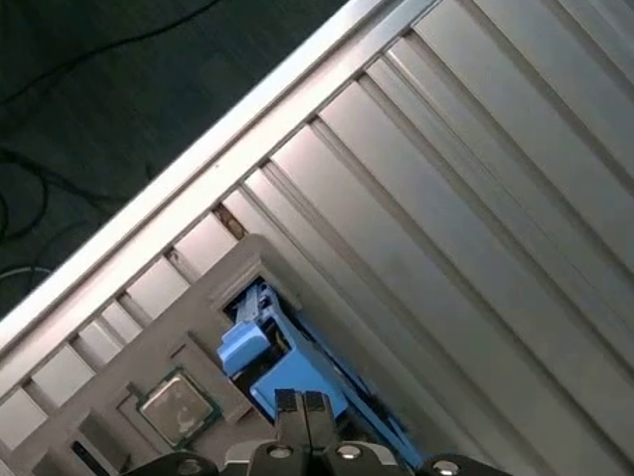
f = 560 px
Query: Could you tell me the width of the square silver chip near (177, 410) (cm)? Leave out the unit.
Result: 3.6
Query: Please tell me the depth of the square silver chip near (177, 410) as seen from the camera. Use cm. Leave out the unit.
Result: 32.1
